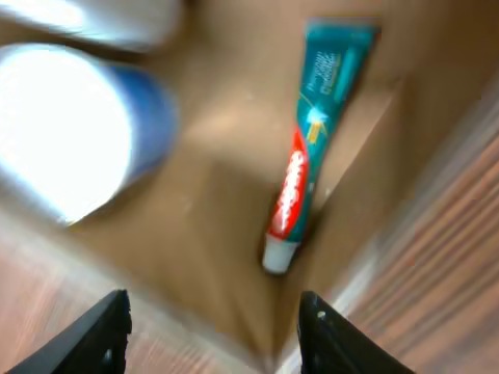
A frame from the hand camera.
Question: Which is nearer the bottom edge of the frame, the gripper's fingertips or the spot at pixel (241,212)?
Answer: The gripper's fingertips are nearer the bottom of the frame than the spot at pixel (241,212).

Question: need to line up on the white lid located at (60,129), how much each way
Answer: Roughly 2.7 inches to the left and 1.1 inches up.

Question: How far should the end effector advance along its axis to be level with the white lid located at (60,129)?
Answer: Looks like 3.0 inches.

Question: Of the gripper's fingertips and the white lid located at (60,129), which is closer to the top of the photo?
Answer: The white lid located at (60,129) is closer to the top edge than the gripper's fingertips.

